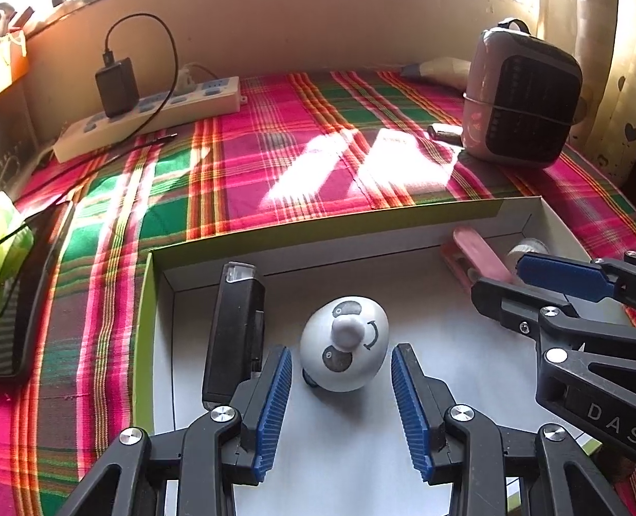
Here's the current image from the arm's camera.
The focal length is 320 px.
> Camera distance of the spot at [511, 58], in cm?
17.9 cm
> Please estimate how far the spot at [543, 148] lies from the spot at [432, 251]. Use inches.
7.1 in
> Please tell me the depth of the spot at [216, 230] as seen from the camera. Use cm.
19.8 cm
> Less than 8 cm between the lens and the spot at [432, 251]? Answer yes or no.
no
